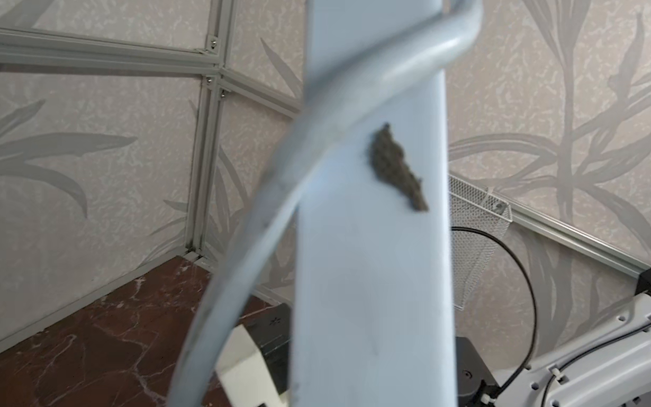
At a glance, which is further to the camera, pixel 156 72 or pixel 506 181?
pixel 156 72

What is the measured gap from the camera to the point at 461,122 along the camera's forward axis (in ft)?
2.066

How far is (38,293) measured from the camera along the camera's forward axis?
0.623 m

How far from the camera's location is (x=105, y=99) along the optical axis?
24.27 inches

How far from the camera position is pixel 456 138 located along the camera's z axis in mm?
639

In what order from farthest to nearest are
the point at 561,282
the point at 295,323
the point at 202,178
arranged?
the point at 202,178 → the point at 561,282 → the point at 295,323

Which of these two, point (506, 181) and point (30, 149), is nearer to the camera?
point (30, 149)

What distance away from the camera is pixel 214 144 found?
2.737ft

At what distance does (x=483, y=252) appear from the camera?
63.1cm

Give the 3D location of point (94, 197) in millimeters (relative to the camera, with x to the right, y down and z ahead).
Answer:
(-376, -4, 659)

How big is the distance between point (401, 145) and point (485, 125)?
629 mm

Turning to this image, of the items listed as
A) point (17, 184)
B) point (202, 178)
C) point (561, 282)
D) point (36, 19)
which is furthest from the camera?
point (202, 178)

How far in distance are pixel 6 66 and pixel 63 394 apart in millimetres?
392

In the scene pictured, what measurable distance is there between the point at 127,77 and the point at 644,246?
90.6 cm

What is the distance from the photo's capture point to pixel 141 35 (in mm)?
632

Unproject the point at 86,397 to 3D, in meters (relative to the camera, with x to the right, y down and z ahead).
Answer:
(-0.326, 0.254, 0.521)

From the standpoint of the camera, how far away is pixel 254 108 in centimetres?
77.9

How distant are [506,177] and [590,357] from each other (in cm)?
41.0

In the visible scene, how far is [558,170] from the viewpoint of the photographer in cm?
58.0

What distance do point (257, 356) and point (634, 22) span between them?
0.676 metres

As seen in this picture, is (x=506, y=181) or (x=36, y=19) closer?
(x=36, y=19)

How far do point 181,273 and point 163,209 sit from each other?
13.3cm

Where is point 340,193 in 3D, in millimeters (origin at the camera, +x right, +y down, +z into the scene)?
(3, -1, 61)
